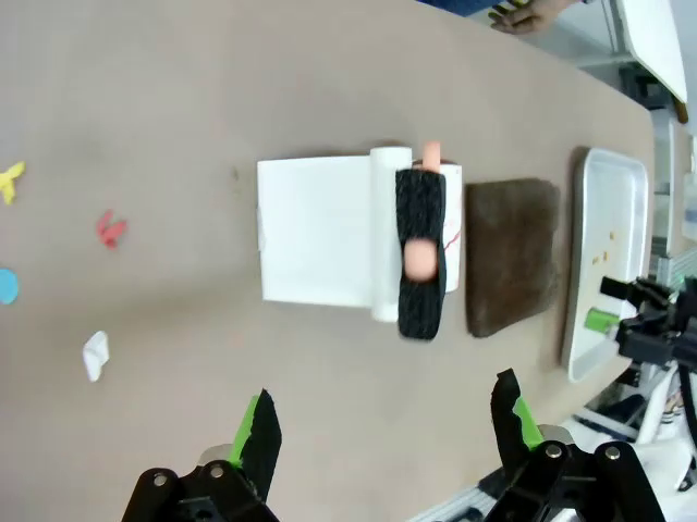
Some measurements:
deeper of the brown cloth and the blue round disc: The brown cloth
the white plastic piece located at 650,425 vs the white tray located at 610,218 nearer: The white tray
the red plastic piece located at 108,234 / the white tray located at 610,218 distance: 27.9 inches
